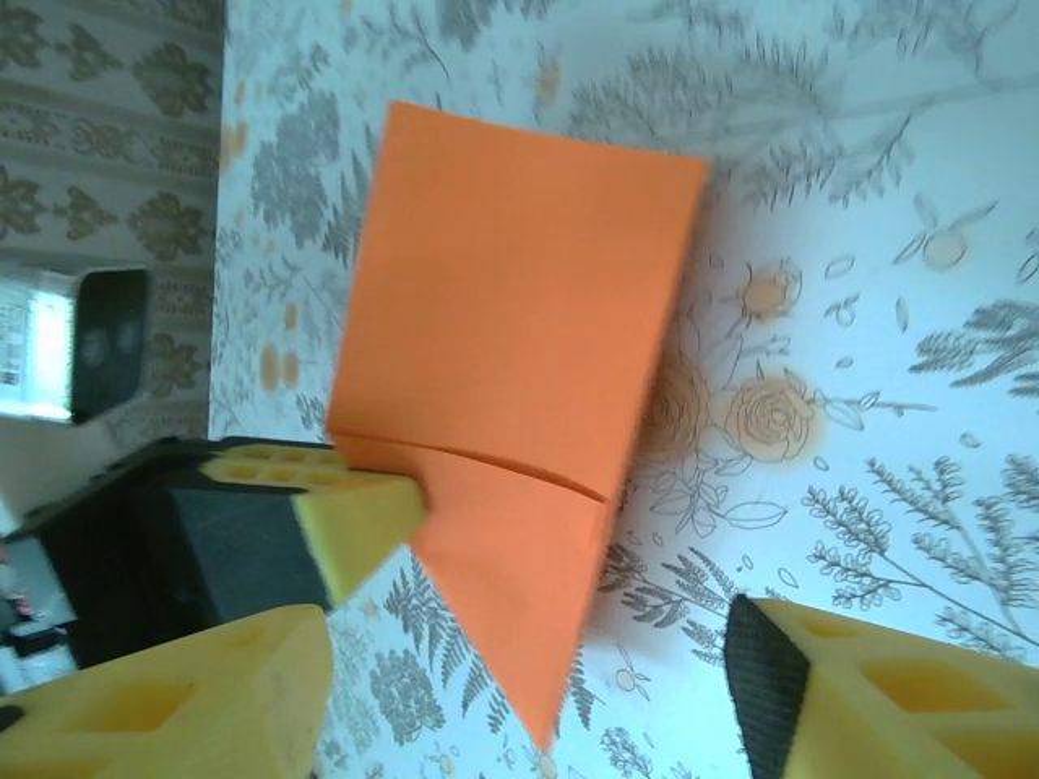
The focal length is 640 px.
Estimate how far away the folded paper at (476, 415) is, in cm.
19.7
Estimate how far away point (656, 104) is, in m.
0.23
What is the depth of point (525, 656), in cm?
20.6
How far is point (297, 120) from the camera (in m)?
0.45
